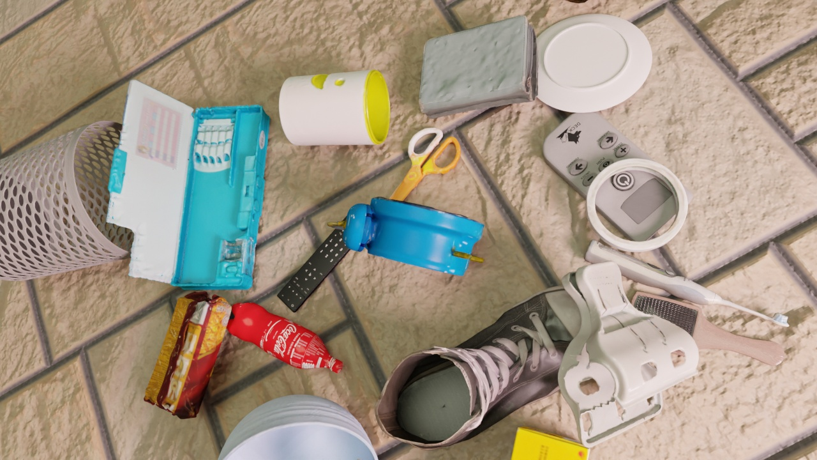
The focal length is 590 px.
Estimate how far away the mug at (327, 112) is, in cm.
67.3
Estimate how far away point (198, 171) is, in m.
0.648
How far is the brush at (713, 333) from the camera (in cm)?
54.4
